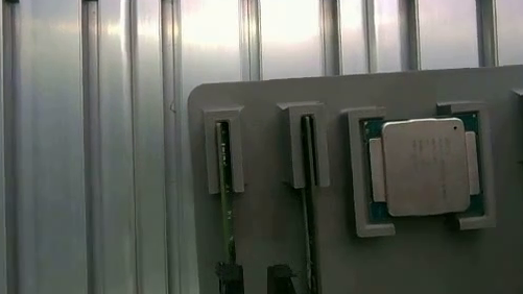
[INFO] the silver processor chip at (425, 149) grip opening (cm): 3.7
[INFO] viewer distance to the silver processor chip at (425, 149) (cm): 18.3
